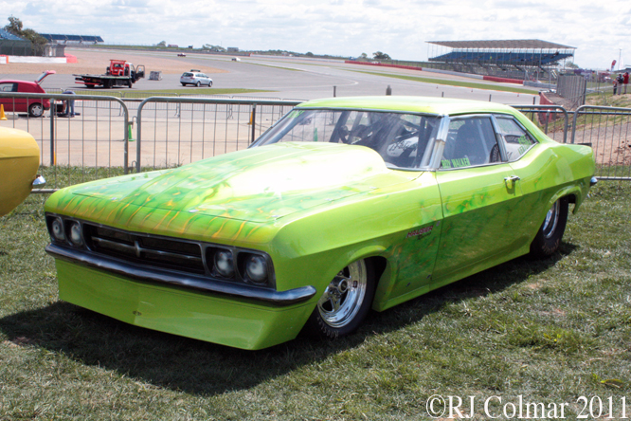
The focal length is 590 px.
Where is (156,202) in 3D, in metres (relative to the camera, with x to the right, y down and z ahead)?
(-0.85, -0.04, 3.18)

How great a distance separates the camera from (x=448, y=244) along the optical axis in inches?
152

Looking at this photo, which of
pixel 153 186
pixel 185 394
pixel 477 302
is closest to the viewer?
pixel 185 394

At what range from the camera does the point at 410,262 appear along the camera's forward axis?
3.61m

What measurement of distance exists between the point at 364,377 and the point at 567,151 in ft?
10.7

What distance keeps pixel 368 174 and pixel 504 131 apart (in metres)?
1.58

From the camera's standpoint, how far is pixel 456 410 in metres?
2.78

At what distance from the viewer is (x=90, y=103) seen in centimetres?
2264

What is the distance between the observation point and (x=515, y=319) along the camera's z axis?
389cm

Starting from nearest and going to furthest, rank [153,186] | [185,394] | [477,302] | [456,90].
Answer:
[185,394] → [153,186] → [477,302] → [456,90]

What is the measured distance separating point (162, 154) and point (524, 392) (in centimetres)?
950

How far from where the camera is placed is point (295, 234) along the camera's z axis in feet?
9.41

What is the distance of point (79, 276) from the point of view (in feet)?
11.5

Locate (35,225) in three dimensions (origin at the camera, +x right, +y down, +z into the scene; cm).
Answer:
(-279, 15, 592)

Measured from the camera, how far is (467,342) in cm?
350

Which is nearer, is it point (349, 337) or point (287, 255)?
point (287, 255)

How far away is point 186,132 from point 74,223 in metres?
11.9

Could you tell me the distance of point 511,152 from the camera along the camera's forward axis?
4.61 metres

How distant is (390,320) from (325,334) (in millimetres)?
644

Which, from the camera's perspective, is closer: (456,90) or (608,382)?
(608,382)

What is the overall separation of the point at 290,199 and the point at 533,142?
273cm

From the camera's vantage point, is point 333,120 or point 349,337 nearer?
point 349,337

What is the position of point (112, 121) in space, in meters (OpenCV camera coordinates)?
(-5.68, -2.47, 16.58)
